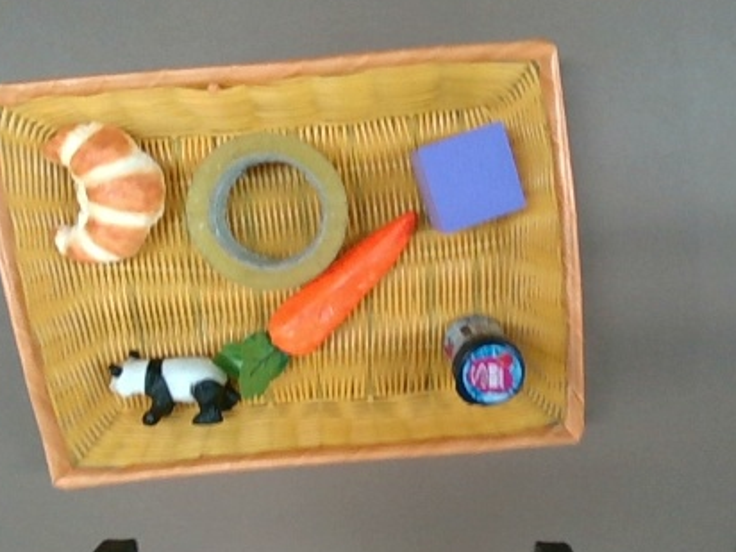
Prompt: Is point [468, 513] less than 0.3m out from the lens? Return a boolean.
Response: False

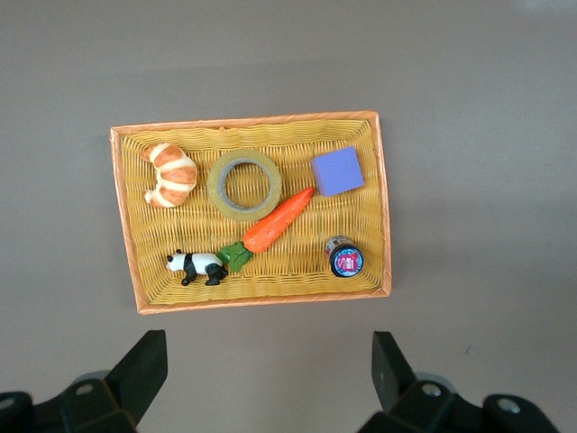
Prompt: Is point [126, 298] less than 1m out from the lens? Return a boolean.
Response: True

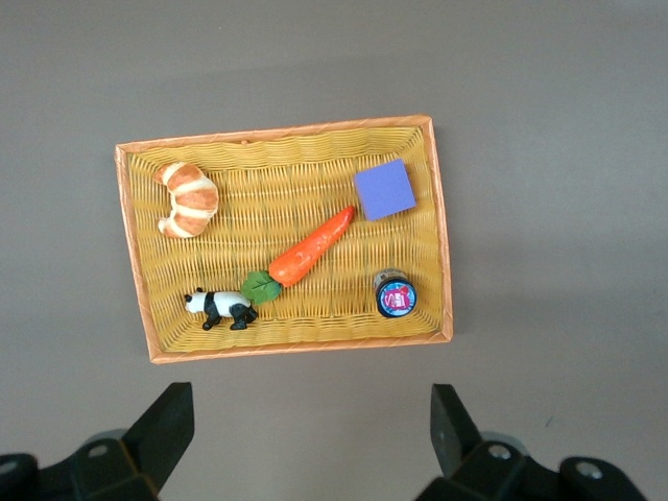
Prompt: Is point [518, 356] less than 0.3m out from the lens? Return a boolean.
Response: False

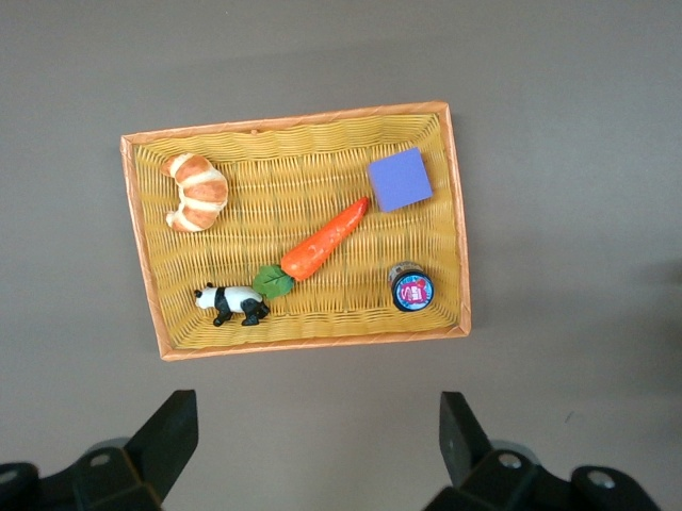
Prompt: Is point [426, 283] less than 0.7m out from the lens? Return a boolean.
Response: True

